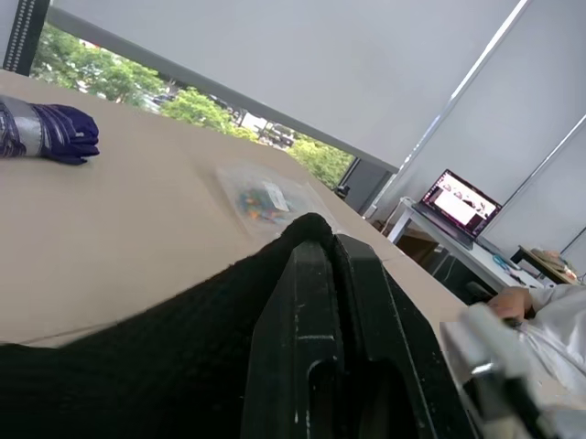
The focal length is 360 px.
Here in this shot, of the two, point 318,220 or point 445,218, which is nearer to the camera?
point 318,220

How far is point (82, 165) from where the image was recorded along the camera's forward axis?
0.32 metres

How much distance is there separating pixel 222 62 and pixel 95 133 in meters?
0.48

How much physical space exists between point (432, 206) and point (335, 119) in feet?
1.70

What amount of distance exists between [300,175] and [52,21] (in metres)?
0.47

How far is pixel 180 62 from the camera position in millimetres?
676

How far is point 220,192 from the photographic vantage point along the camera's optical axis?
432mm

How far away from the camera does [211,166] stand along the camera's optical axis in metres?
0.48

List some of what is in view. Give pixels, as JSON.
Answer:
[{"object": "laptop", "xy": [462, 201]}, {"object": "black fabric", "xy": [136, 367]}]

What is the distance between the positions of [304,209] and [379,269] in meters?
0.44

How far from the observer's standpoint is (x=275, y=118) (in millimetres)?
899

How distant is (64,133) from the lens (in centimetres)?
29.2

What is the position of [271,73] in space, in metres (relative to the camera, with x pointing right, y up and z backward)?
(-0.042, 0.339, -0.814)

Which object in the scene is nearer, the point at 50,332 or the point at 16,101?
the point at 50,332

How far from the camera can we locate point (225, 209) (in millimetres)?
405

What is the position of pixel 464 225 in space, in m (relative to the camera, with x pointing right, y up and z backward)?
(0.621, -0.013, -1.262)

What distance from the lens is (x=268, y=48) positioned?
76.9 centimetres

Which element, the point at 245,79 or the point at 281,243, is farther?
the point at 245,79
